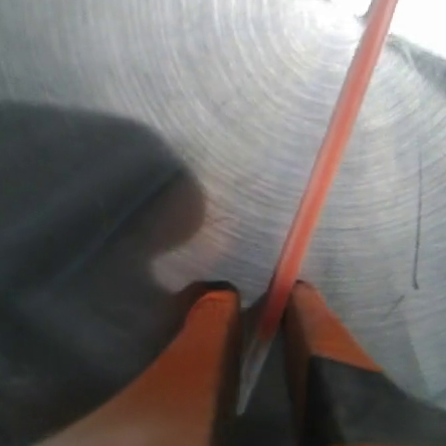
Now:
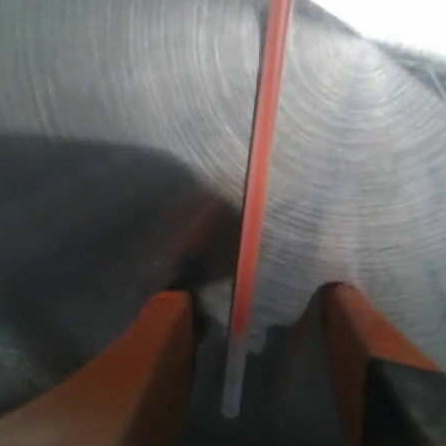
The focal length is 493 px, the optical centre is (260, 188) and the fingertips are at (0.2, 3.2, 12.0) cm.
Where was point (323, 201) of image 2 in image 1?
[286, 176]
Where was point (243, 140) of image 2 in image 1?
[207, 106]
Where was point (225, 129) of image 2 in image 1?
[188, 92]
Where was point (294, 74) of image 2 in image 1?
[265, 38]
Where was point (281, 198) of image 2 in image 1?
[243, 170]
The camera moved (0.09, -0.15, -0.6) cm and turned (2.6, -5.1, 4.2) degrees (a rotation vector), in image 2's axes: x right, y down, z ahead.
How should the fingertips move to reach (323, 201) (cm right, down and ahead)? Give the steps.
Match in image 1: (286, 176)
Lens distortion: small
Corrected for the turn = (286, 176) rotated by (-2.6, 5.1, -4.2) degrees = (330, 195)
Parallax in x = 330 - 323 = 7 px, too small to triangulate
Depth by eye ≈ 11.9 cm
Right of the camera = (x - centre x) · depth / focal length = (323 - 260) · 11.9 / 493 = 1.5 cm
Down from the camera = (y - centre y) · depth / focal length = (201 - 188) · 11.9 / 493 = 0.3 cm
From the fingertips = (right, down, depth) - fingertips = (1.5, 0.3, 11.9) - (0.2, 3.2, 12.0) = (1.3, -2.9, -0.1) cm
Would the fingertips close on that exact spot? no
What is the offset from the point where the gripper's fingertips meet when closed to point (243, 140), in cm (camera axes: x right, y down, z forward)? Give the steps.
Match in image 1: (207, 106)
Lens distortion: small
Corrected for the turn = (207, 106) rotated by (-2.6, 5.1, -4.2) degrees = (246, 132)
Parallax in y = 132 - 140 = -8 px, too small to triangulate
Depth by eye ≈ 11.6 cm
Right of the camera = (x - centre x) · depth / focal length = (243 - 260) · 11.6 / 493 = -0.4 cm
Down from the camera = (y - centre y) · depth / focal length = (140 - 188) · 11.6 / 493 = -1.1 cm
From the fingertips = (right, down, depth) - fingertips = (-0.4, -1.1, 11.6) - (0.2, 3.2, 12.0) = (-0.6, -4.3, -0.4) cm
Would the fingertips close on that exact spot? no
